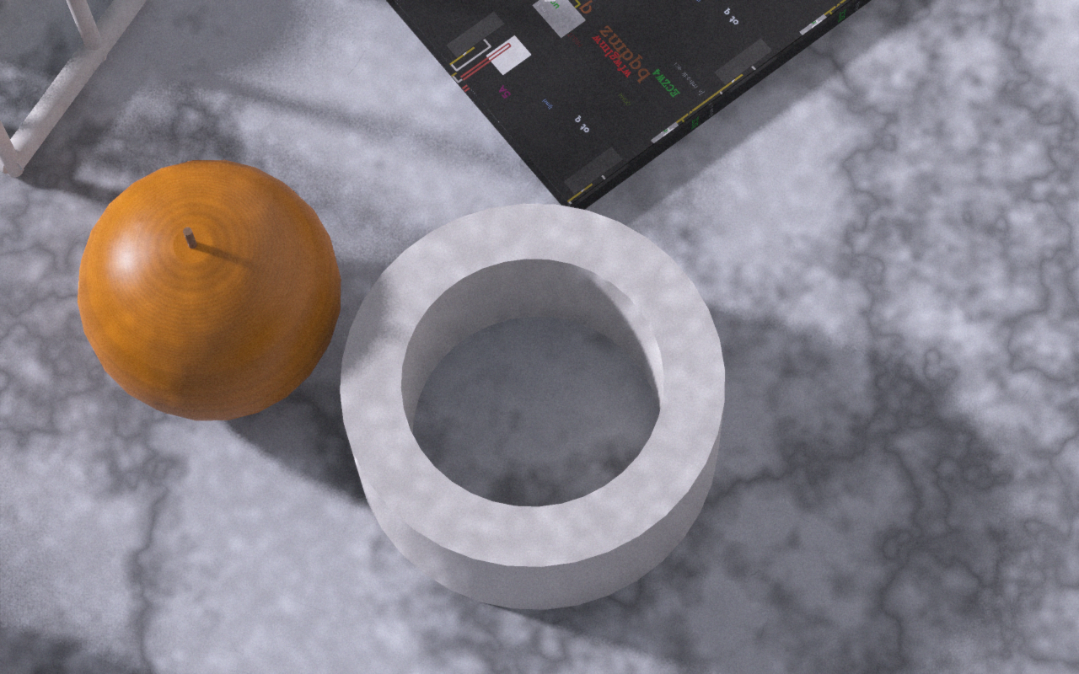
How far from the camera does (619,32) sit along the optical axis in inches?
33.88

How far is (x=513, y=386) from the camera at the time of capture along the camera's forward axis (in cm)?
83.0

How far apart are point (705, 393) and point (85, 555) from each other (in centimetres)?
19.5

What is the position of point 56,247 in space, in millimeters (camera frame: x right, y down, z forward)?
(-152, -28, 850)

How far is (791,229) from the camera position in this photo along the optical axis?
84.6 cm

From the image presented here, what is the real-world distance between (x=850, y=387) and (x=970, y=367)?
3.7 centimetres

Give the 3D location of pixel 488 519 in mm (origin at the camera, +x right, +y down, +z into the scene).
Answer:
(-14, 52, 766)

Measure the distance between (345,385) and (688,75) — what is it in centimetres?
16.0

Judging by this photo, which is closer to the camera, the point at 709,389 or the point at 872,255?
the point at 709,389

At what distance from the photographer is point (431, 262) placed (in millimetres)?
793

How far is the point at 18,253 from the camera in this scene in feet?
2.788

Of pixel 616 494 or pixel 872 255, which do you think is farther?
pixel 872 255

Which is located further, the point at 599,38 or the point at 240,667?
the point at 599,38

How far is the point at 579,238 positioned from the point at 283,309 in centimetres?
9.0

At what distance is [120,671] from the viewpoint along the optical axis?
80.2 cm

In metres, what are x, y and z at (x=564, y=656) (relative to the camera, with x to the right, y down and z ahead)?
(0.007, 0.095, 0.800)

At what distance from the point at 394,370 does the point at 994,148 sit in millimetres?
211

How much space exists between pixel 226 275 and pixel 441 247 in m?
0.066

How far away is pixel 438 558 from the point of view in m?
0.779

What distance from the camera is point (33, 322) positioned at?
2.761 feet

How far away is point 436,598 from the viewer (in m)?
0.807
